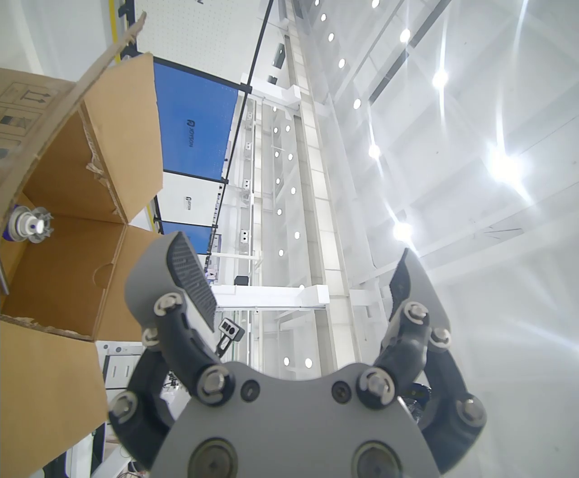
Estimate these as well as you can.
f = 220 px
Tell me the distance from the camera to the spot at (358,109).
Approx. 535 cm.
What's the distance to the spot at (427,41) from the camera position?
Approx. 384 cm.
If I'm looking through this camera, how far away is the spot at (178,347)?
Approx. 7 cm.
